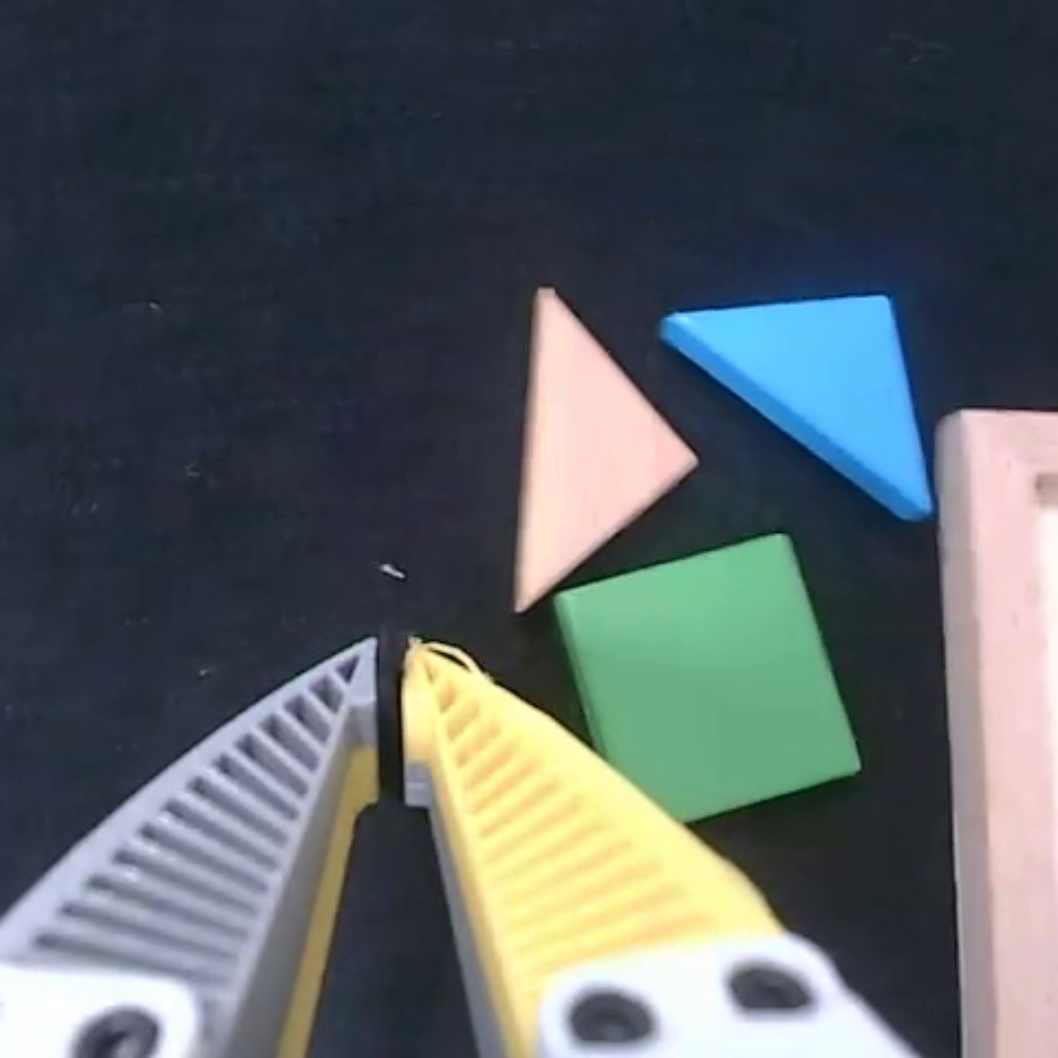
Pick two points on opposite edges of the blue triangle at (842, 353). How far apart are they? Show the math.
Physical size ≈ 2.5 cm
Opposite edges: (785, 431), (885, 296)
Size in the image = √((885 − 785)² + (431 − 296)²) = 168 px
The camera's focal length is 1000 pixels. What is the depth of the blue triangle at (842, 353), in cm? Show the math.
Distance from the camera = focal length × physical size ÷ size in the image = 1000 × 2.5 ÷ 168 = 14.9 cm
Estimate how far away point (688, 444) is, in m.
0.15
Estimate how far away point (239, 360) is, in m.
0.15
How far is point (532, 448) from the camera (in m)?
0.15
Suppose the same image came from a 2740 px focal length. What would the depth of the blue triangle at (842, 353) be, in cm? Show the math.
Distance from the camera = focal length × physical size ÷ size in the image = 2740 × 2.5 ÷ 168 = 40.8 cm
